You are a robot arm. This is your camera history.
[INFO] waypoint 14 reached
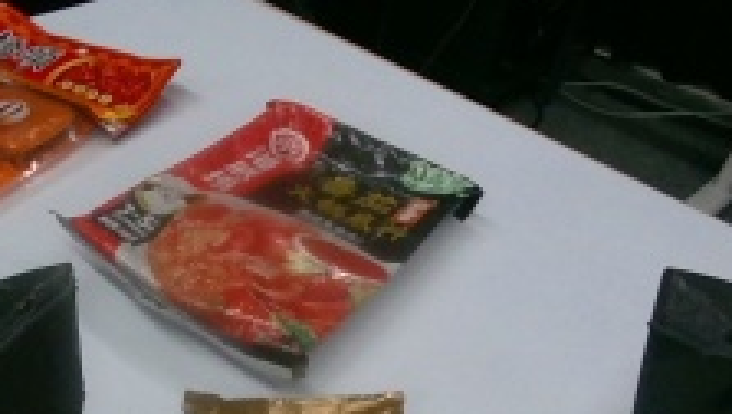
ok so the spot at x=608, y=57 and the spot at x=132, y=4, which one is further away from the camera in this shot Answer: spot at x=608, y=57
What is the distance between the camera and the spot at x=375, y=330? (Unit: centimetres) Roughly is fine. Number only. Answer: 37
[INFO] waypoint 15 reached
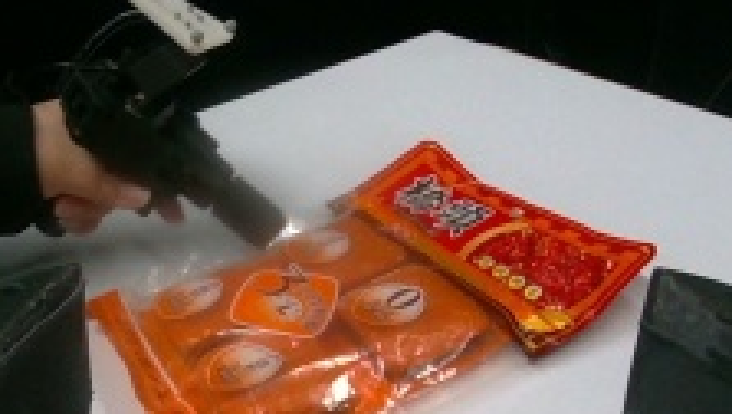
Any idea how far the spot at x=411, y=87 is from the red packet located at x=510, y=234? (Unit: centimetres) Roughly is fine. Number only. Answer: 28
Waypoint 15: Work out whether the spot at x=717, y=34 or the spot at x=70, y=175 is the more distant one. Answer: spot at x=717, y=34
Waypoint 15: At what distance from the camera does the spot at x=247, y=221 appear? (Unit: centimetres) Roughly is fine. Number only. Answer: 41
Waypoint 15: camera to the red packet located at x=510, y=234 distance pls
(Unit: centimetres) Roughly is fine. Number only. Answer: 40
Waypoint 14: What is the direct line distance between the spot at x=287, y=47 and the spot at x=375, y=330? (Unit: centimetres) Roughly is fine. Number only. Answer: 33
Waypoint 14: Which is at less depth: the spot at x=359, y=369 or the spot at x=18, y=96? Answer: spot at x=359, y=369
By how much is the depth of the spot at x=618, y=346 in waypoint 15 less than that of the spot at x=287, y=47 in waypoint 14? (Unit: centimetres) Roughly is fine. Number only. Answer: 27
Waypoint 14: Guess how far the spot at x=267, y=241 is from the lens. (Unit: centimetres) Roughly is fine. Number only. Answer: 36
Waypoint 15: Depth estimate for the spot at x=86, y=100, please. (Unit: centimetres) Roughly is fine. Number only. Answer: 37
